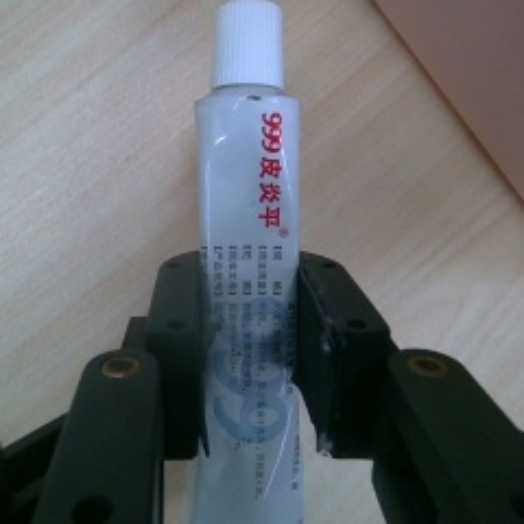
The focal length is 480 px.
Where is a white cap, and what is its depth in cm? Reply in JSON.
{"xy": [249, 27], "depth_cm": 9.4}
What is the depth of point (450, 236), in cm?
14.9
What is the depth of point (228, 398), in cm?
9.7
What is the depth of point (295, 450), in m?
0.099
